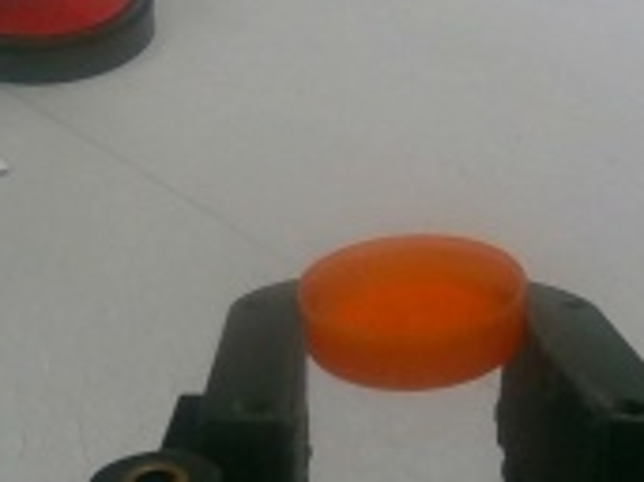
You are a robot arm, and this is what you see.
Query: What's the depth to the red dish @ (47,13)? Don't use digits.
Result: Twenty-seven centimetres.
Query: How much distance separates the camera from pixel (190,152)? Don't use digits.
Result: Twenty-four centimetres.
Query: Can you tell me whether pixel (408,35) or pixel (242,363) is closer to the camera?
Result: Pixel (242,363).
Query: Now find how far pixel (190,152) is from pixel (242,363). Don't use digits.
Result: Sixteen centimetres.
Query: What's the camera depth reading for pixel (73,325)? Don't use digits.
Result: Nineteen centimetres.
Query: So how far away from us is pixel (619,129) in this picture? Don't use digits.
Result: Twenty-five centimetres.
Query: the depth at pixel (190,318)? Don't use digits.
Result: Nineteen centimetres.
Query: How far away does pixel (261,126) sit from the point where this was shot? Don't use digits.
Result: Twenty-five centimetres.
